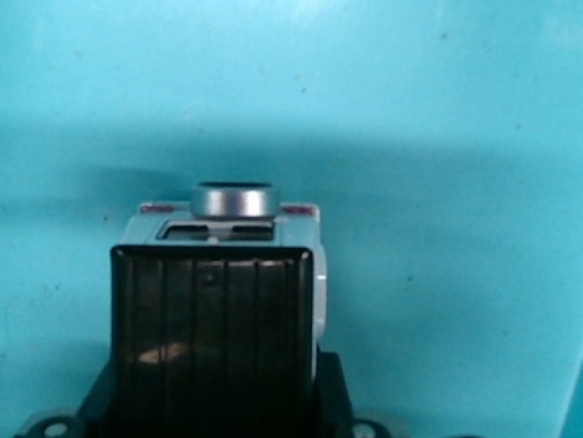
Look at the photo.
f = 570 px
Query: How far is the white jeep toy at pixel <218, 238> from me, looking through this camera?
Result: Around 5.0 inches.
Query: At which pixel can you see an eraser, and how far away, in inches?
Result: I can't find the eraser in this picture.
